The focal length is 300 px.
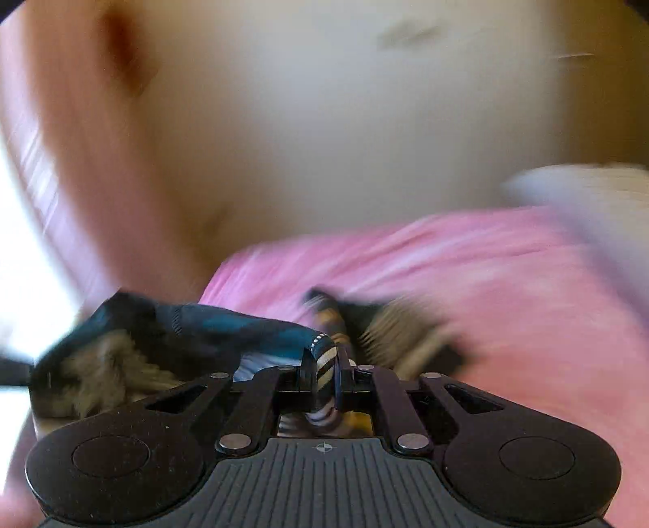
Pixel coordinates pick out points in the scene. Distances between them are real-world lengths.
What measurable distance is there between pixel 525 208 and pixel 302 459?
0.77 metres

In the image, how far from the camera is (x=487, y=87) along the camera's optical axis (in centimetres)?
110.1

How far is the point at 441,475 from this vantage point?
4.7 centimetres

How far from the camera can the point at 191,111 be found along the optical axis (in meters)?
1.17

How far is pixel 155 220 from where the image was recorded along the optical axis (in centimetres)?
113.9

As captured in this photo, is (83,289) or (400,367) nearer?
(400,367)

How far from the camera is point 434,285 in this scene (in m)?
0.52

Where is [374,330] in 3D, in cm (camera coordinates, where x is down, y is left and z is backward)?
(7.5, -7.4, -46.3)

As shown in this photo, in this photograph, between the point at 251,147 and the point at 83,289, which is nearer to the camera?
the point at 83,289

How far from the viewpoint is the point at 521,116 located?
3.810 feet

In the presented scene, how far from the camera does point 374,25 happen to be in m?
0.96

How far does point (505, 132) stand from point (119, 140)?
1.80 metres

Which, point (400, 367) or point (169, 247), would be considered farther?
point (169, 247)

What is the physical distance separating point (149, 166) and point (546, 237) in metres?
1.62

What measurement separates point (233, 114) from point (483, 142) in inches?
48.57

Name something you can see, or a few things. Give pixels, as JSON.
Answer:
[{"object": "rolled striped hem", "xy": [325, 353]}]

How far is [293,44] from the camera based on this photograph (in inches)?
40.14

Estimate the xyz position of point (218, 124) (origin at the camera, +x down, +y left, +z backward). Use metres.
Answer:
(-0.746, 0.512, -1.228)
